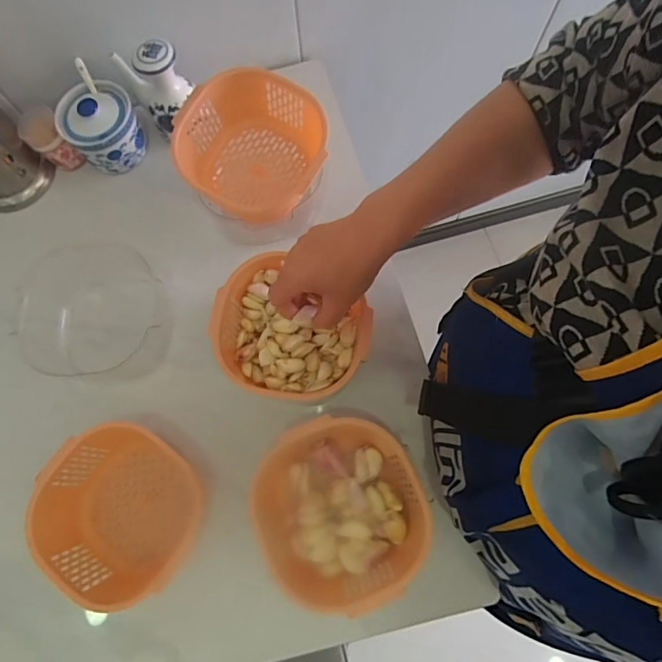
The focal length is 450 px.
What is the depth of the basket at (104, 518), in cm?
45.5
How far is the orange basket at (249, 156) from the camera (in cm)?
51.2
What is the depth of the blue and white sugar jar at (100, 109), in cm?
58.1
